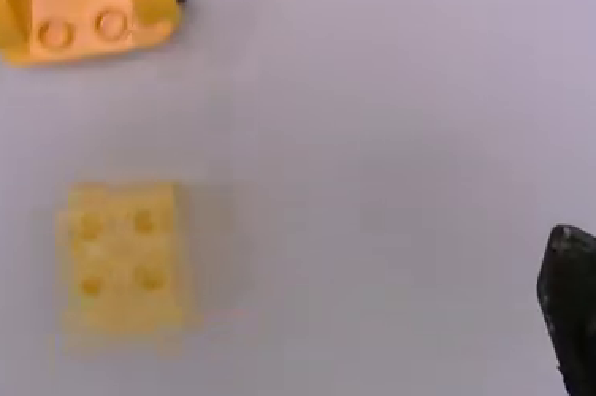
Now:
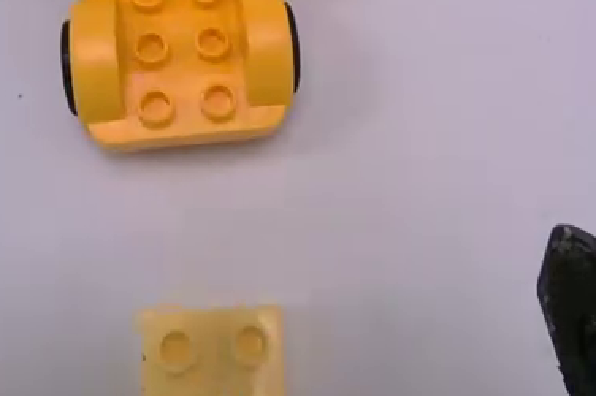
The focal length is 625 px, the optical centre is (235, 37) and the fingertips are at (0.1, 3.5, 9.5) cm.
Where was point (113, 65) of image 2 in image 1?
[4, 3]
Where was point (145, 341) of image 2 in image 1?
[63, 229]
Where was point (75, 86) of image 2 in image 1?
out of view
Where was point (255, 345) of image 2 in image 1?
[149, 224]
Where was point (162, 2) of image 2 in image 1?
out of view
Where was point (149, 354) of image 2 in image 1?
[68, 239]
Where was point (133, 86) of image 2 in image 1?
[30, 13]
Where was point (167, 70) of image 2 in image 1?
out of view
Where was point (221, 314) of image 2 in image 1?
[121, 203]
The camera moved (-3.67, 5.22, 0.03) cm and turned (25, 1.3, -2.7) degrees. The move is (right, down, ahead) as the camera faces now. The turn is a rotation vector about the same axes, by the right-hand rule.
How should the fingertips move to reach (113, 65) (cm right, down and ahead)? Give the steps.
Same point in image 1: (4, 3)
Lens distortion: small
With the camera's turn undone = (4, 3) rotated by (-25, -1.3, 2.7) degrees = (-35, 276)
Disparity in y = 276 - 65 = 211 px
Pixels from centre = 276 - 37 = 239 px
Depth = (focal length * move down - pixels from centre * move ahead) / disparity = (625 * 5.22 - 239 * 0.03) / 211 = (3262.5 - 7.17) / 211 = 3255.33 / 211 = 15.4 cm
Right of the camera = (x - centre x) * depth / focal length = (113 - 235) * 15.4 / 625 = -3.0 cm
Down from the camera = (y - centre y) * depth / focal length = (65 - 37) * 15.4 / 625 = 0.7 cm
Offset = (right, down, depth) - fingertips = (-3.0, 0.7, 15.4) - (0.1, 3.5, 9.5) = (-3.1, -2.8, 5.9) cm
Between the fingers? no
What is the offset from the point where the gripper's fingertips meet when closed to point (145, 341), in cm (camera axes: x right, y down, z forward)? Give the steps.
Same point in image 1: (63, 229)
Lens distortion: small
With the camera's turn undone = (63, 229) rotated by (-25, -1.3, 2.7) degrees = (-23, 592)
Disparity in y = 592 - 341 = 251 px
Pixels from centre = 592 - 37 = 555 px
Depth = (focal length * move down - pixels from centre * move ahead) / disparity = (625 * 5.22 - 555 * 0.03) / 251 = (3262.5 - 16.65) / 251 = 3245.85 / 251 = 12.9 cm
Right of the camera = (x - centre x) * depth / focal length = (145 - 235) * 12.9 / 625 = -1.9 cm
Down from the camera = (y - centre y) * depth / focal length = (341 - 37) * 12.9 / 625 = 6.3 cm
Offset = (right, down, depth) - fingertips = (-1.9, 6.3, 12.9) - (0.1, 3.5, 9.5) = (-2.0, 2.8, 3.4) cm
Between the fingers? no
